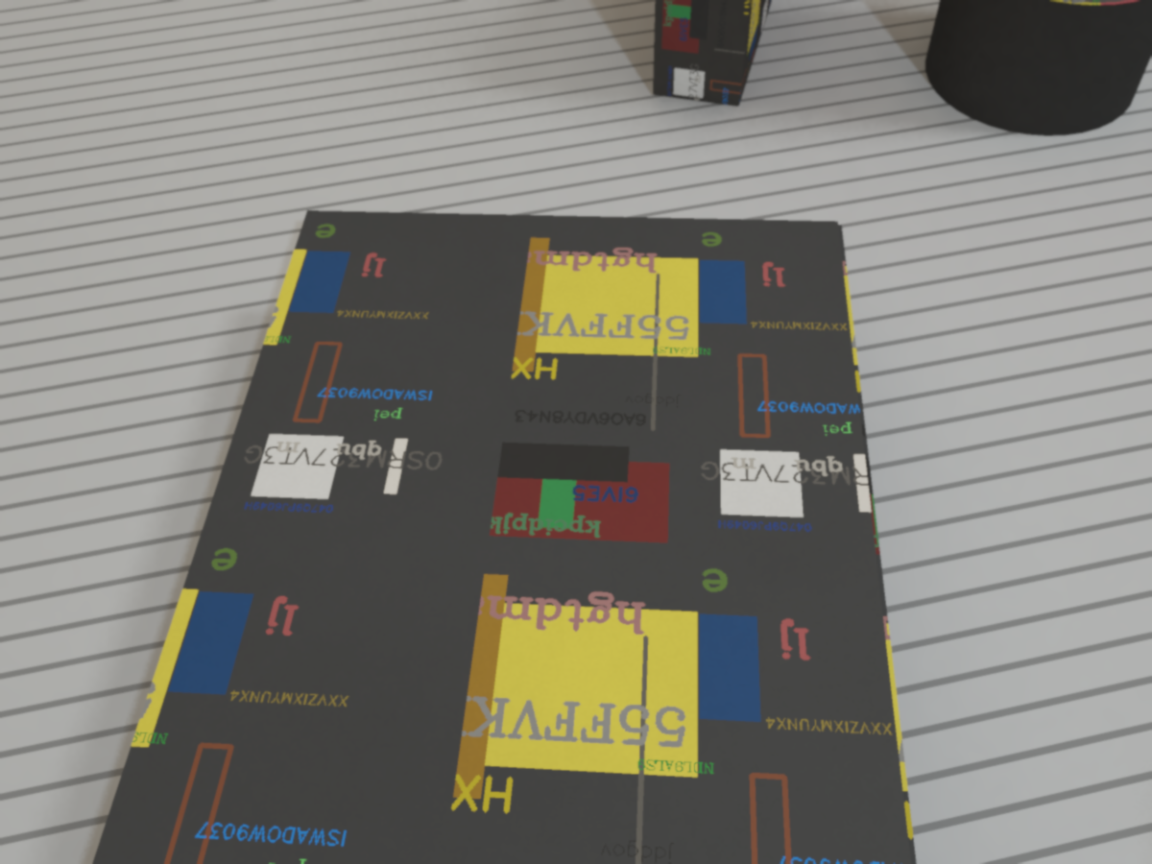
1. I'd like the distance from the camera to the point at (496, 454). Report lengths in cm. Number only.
21
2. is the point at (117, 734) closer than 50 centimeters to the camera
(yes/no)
Yes.
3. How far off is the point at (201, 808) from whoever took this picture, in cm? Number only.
17
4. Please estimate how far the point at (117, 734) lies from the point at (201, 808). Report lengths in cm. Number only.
5
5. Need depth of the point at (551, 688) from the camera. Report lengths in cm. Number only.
18
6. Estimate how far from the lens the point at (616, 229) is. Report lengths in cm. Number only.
25
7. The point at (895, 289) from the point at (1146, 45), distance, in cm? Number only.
10
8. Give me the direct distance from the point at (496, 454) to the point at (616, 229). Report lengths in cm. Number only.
7
